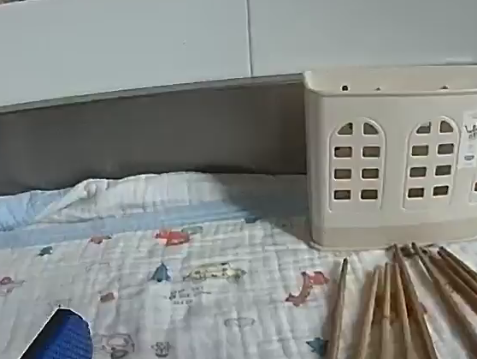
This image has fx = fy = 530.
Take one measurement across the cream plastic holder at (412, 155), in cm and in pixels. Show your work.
Physical size ≈ 15.0 cm
Opposite edges: (415, 68), (423, 240)
Size in pixels = sqrt((423 - 415)^2 + (240 - 68)^2) = 172 px
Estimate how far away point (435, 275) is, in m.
0.400
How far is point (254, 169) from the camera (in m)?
0.550
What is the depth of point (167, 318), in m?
0.369
